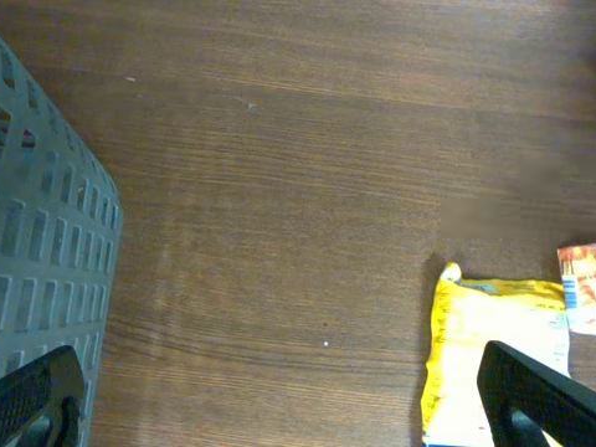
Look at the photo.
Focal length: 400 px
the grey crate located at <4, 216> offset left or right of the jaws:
Left 13.5 cm
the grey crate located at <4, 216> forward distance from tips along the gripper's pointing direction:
10.5 cm
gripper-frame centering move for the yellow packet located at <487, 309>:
Right 17.6 cm / down 14.5 cm
